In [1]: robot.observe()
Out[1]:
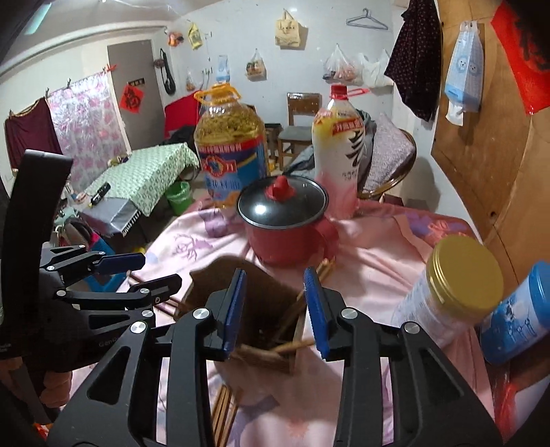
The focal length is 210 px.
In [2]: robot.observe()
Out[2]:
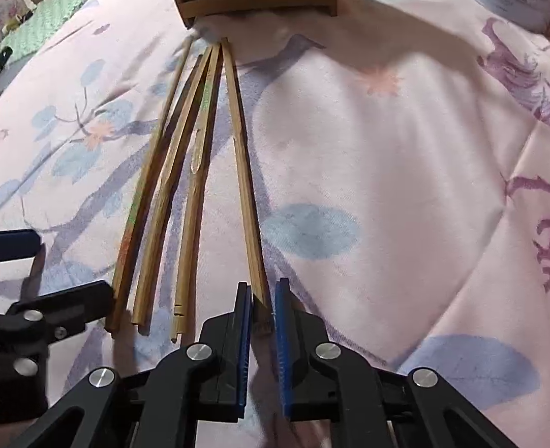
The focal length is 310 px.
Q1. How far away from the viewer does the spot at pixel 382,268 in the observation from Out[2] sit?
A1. Approx. 12.6 cm

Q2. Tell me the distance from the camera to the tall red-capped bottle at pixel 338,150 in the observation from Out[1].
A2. Approx. 35.6 cm

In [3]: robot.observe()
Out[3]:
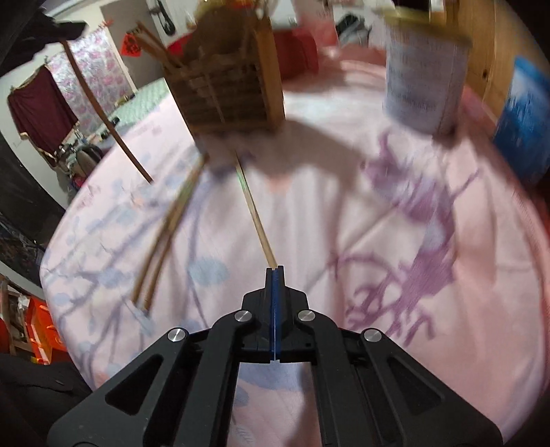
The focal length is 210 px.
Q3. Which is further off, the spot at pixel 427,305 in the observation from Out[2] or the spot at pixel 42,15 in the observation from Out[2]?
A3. The spot at pixel 42,15 in the observation from Out[2]

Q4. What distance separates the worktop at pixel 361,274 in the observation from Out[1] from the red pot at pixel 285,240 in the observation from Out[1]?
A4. Approx. 16.7 cm

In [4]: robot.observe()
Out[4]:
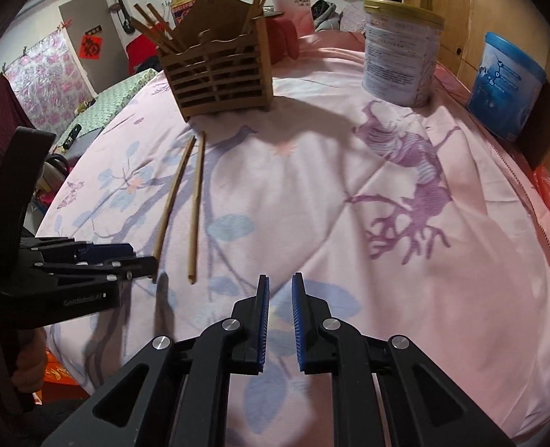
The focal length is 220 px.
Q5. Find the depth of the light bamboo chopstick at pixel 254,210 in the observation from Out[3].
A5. Approx. 20.4 cm

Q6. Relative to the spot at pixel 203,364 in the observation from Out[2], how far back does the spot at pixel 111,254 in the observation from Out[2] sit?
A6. Approx. 7.5 cm

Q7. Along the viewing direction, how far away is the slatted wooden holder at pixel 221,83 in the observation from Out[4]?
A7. Approx. 25.5 cm

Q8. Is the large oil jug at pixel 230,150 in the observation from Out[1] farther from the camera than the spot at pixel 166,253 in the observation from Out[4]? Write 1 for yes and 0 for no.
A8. 1

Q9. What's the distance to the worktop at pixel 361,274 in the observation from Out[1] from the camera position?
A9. Approx. 37.4 cm

